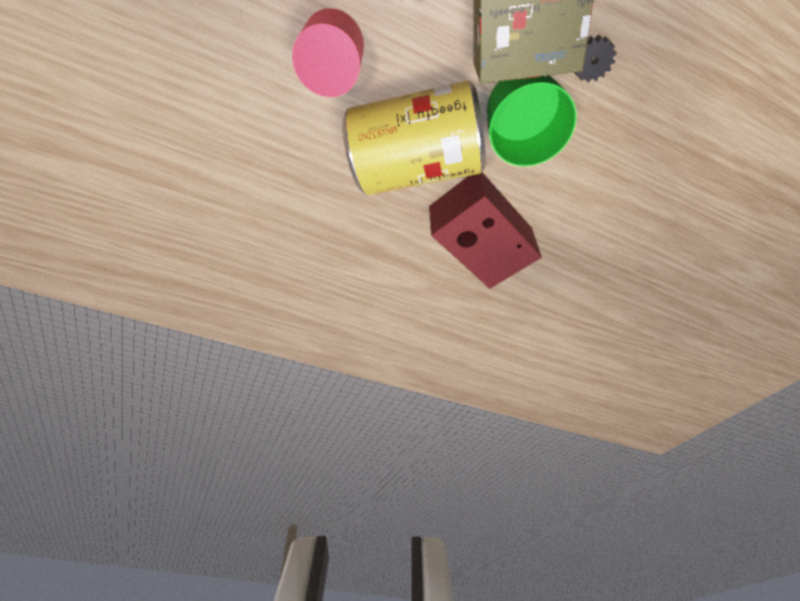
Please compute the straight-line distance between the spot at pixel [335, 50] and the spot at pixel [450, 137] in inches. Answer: 4.1
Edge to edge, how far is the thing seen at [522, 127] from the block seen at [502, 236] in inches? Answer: 1.3
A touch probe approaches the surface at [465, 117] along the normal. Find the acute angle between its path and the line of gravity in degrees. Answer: 39
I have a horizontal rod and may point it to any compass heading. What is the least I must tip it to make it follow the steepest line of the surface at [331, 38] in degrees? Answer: 0
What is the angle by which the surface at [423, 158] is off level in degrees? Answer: 2
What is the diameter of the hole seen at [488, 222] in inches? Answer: 0.5
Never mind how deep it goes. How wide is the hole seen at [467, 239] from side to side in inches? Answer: 0.8
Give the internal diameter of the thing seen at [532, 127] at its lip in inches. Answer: 2.6
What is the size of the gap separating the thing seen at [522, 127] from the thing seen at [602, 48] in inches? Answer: 0.6
